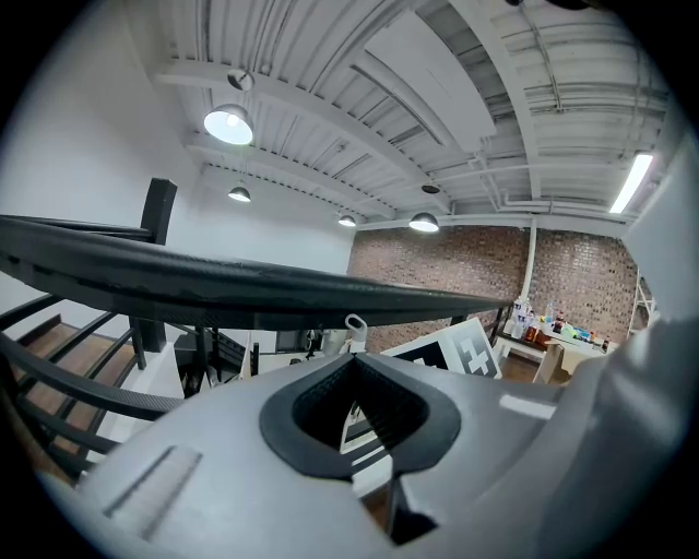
- For this image, determine the depth of the spot at pixel (250, 245).
- ~4.31 m
- Say which is nearer to the lens: the spot at pixel (488, 274) or the spot at pixel (296, 168).
- The spot at pixel (488, 274)
- What's nearer the camera in this picture, the spot at pixel (268, 354) or the spot at pixel (498, 225)?
- The spot at pixel (498, 225)
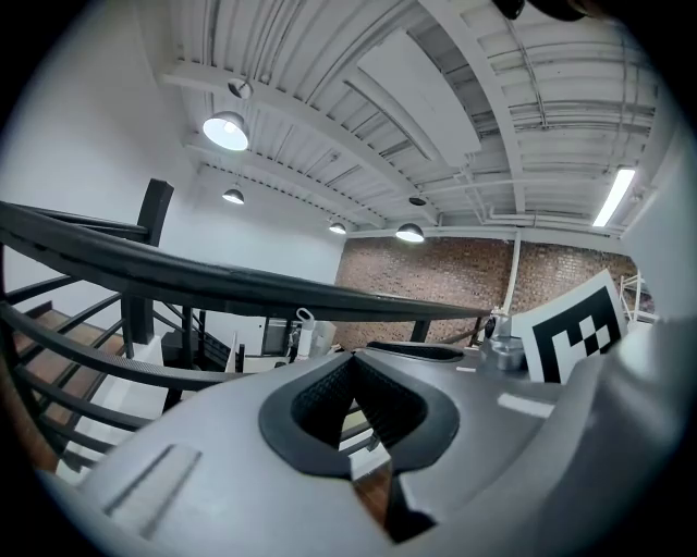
- For this image, determine the depth of the spot at pixel (460, 281).
- ~3.06 m
- Say which is nearer to the lens: the spot at pixel (381, 337) or the spot at pixel (342, 140).
- The spot at pixel (342, 140)
- What's nearer the camera in this picture, the spot at pixel (296, 195) or the spot at pixel (294, 144)?
- The spot at pixel (294, 144)
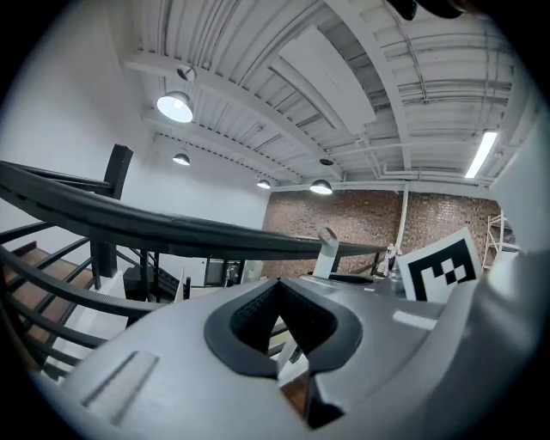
- For this image, determine the depth of the spot at pixel (383, 155).
- ~2.29 m
- Say which is nearer to the lens: the spot at pixel (238, 127) or the spot at pixel (232, 169).
- The spot at pixel (238, 127)
- What's nearer the camera in this picture, the spot at pixel (344, 203) or the spot at pixel (234, 204)?
- The spot at pixel (344, 203)
